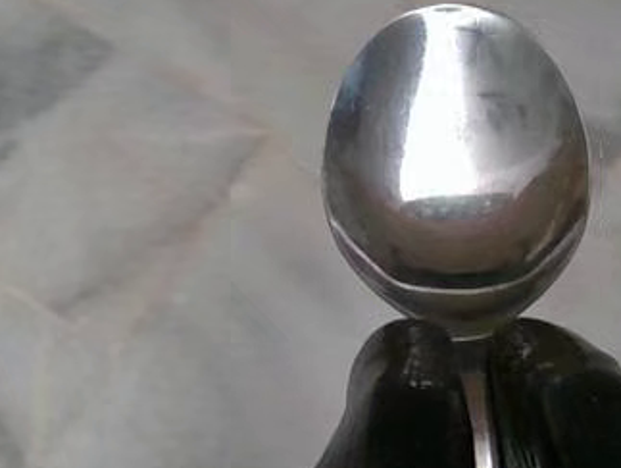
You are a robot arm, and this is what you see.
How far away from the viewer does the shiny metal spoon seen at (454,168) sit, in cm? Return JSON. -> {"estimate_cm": 9.3}
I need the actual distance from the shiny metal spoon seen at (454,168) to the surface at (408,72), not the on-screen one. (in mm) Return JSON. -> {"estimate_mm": 15}
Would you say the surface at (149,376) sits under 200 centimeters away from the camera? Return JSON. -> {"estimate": true}
